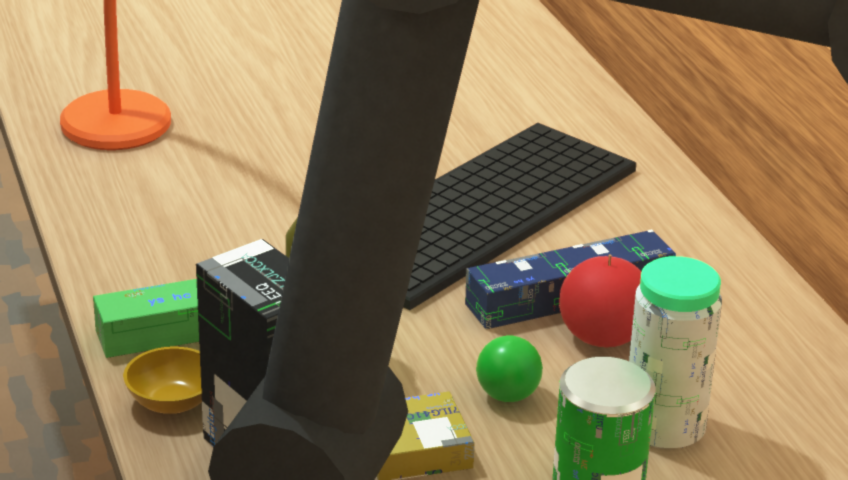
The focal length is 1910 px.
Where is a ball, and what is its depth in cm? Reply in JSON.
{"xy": [509, 368], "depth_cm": 159.8}
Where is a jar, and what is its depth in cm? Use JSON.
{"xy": [677, 345], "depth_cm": 152.1}
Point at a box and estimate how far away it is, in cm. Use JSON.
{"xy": [430, 440], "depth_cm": 153.9}
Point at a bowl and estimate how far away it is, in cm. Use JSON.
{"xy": [165, 379], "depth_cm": 163.9}
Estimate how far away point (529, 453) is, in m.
1.573
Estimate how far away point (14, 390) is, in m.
2.656
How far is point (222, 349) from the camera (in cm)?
150.0
